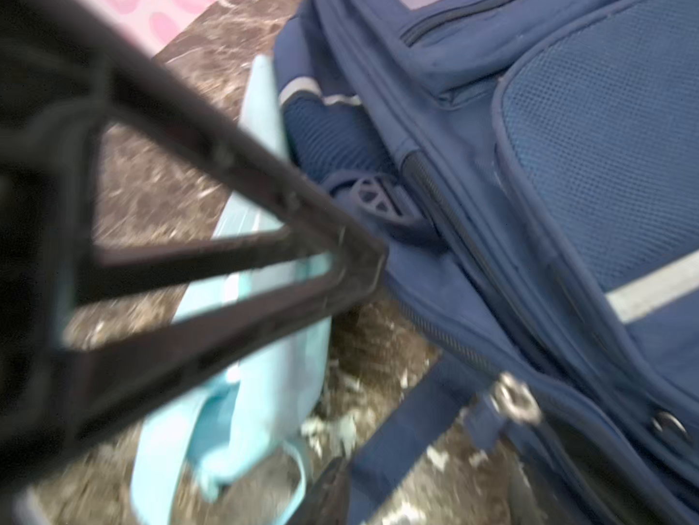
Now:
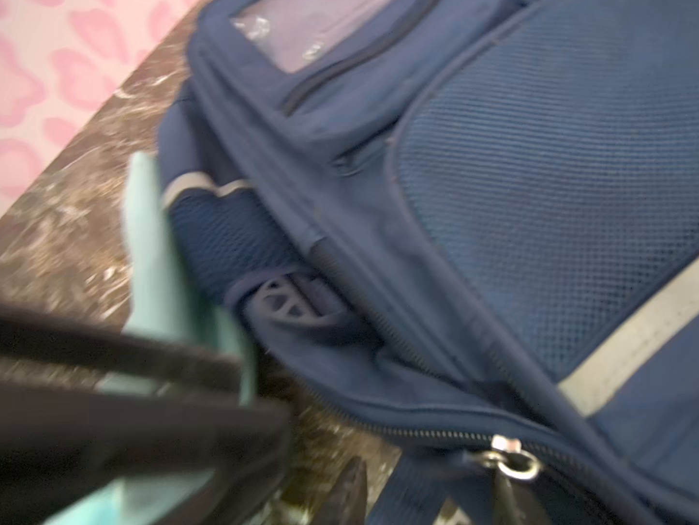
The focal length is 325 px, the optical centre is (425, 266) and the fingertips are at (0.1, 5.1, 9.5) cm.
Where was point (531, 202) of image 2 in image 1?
[611, 157]
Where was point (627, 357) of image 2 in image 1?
[668, 288]
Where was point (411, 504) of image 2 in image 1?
[445, 390]
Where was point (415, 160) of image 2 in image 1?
[519, 100]
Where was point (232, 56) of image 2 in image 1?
out of view
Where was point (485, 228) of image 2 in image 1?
[568, 168]
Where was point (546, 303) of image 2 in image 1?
[608, 235]
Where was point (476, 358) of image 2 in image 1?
[533, 272]
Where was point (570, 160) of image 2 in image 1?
[652, 130]
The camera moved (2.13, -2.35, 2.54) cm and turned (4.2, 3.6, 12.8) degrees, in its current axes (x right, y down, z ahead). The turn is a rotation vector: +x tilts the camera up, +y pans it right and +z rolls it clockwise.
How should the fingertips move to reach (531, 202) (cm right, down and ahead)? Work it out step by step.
Match in image 1: (611, 157)
Lens distortion: small
Without the rotation = (611, 157) rotated by (-4.2, -3.6, -12.8) degrees = (557, 152)
Disparity in y = 152 - 202 = -50 px
Pixels from centre = 152 - 266 = -114 px
Depth = (focal length * move down - pixels from centre * move ahead) / disparity = (325 * (-2.35) - (-114) * 2.54) / (-50) = (-763.75 - (-289.56)) / (-50) = -474.19 / (-50) = 9.5 cm
Right of the camera: about 3.1 cm
Down from the camera: about -1.7 cm
From the fingertips = (right, down, depth) - fingertips = (3.1, -1.7, 9.5) - (0.1, 5.1, 9.5) = (3.0, -6.8, 0.0) cm
Would closing now pinch that exact spot? no
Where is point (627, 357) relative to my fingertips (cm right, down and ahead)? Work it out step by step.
Match in image 1: (668, 288)
Lens distortion: small
Without the rotation = (668, 288) rotated by (-4.2, -3.6, -12.8) degrees = (639, 260)
Disparity in y = 260 - 357 = -97 px
Pixels from centre = 260 - 266 = -6 px
Depth = (focal length * move down - pixels from centre * move ahead) / disparity = (325 * (-2.35) - (-6) * 2.54) / (-97) = (-763.75 - (-15.24)) / (-97) = -748.51 / (-97) = 7.7 cm
Right of the camera: about 4.8 cm
Down from the camera: about 2.0 cm
From the fingertips = (right, down, depth) - fingertips = (4.8, 2.0, 7.7) - (0.1, 5.1, 9.5) = (4.7, -3.1, -1.8) cm
Would closing now pinch that exact spot? no
